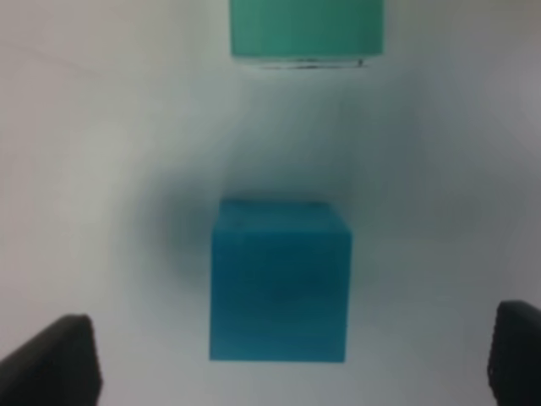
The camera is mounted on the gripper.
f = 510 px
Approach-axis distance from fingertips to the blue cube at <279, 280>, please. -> 2.3 cm
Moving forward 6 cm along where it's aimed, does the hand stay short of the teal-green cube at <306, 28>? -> No
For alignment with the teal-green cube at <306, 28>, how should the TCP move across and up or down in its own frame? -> Right 0.7 cm and up 6.4 cm
